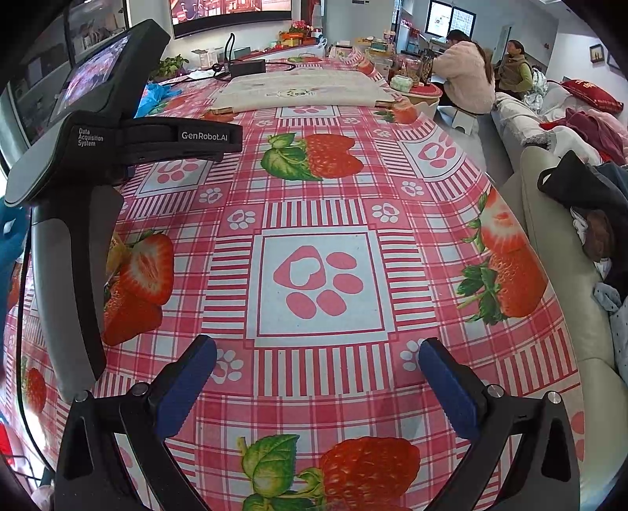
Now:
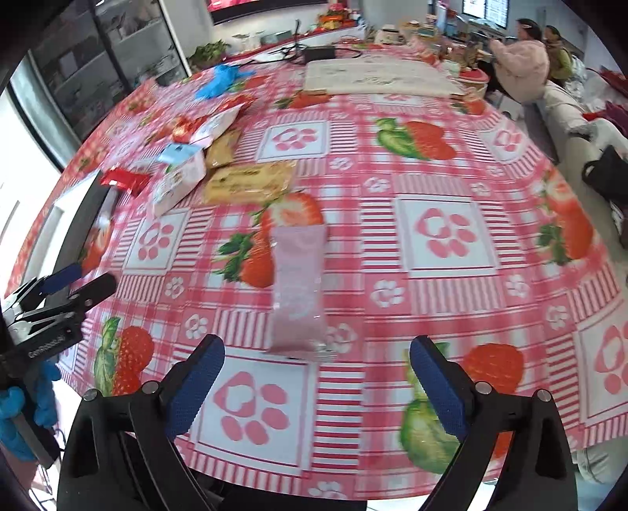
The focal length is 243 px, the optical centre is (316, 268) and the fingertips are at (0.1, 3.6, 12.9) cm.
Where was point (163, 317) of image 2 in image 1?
[51, 364]
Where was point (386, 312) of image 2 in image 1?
[219, 390]
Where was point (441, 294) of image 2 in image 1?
[295, 370]
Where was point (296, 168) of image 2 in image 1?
[167, 204]
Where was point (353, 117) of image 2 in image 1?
[247, 136]
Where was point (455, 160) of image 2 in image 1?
[359, 175]
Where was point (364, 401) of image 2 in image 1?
[196, 484]
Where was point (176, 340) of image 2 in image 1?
[58, 388]
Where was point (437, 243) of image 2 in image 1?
[301, 296]
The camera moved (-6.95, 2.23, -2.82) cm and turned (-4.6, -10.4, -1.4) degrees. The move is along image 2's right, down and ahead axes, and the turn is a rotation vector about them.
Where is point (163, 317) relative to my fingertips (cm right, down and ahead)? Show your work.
Same point in image 1: (51, 364)
Lens distortion: too large to triangulate
Estimated depth ≈ 15.3 cm
Right of the camera ≈ -11.5 cm
Down from the camera ≈ 3.7 cm
From the fingertips = (right, down, depth) − fingertips = (-11.5, 3.7, 15.3) − (0.1, 3.6, 12.9) = (-11.6, 0.1, 2.4) cm
Between the fingers? no
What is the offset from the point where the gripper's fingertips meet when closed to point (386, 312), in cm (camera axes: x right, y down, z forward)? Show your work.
Same point in image 1: (219, 390)
Lens distortion: too large to triangulate
Estimated depth ≈ 13.7 cm
Right of the camera ≈ 4.1 cm
Down from the camera ≈ 2.6 cm
From the fingertips = (right, down, depth) − fingertips = (4.1, 2.6, 13.7) − (0.1, 3.6, 12.9) = (4.0, -1.0, 0.8) cm
Between the fingers? maybe
